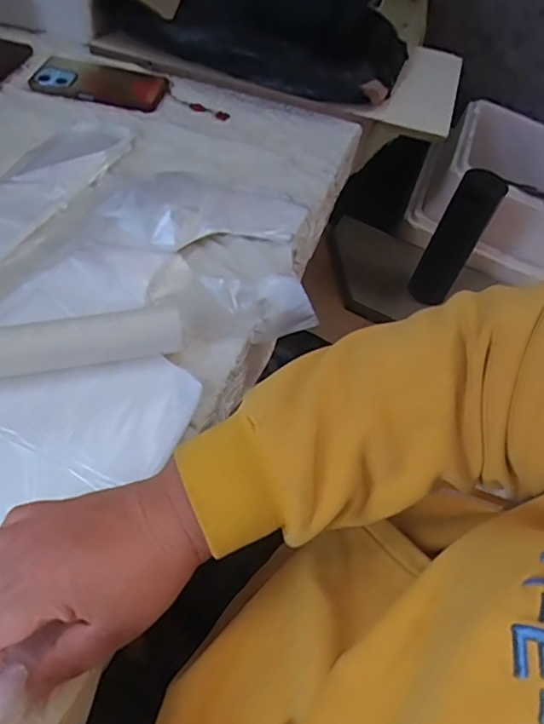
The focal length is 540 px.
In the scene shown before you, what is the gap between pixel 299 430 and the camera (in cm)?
30.5

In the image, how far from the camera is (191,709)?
1.069 feet

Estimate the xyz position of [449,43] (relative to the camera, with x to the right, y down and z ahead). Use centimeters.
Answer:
(32.0, -57.5, 97.9)

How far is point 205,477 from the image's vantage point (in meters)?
0.307

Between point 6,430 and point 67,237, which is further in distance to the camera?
point 67,237

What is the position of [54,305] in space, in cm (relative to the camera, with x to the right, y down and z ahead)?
(-18.7, -4.9, 46.6)

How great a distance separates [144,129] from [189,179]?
111 mm

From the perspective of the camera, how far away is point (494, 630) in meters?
0.198

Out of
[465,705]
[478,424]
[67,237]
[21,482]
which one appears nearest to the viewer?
[465,705]

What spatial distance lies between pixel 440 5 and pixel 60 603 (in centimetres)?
104.6

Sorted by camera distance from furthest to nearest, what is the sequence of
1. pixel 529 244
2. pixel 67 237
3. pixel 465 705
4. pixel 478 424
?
pixel 529 244, pixel 67 237, pixel 478 424, pixel 465 705

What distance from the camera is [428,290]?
0.867 meters

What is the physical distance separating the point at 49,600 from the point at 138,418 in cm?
15.9

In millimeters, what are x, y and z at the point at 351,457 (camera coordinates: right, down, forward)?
(44, 53, 301)

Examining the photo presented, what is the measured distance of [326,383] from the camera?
0.317m

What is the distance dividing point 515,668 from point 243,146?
57.9cm

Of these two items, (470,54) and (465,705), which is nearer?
(465,705)

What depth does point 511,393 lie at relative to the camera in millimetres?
282

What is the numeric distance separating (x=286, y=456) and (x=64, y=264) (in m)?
0.300

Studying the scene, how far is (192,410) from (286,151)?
36.7 centimetres

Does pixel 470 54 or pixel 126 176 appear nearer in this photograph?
pixel 126 176

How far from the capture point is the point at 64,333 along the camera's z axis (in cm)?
42.0

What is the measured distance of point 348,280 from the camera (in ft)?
2.869
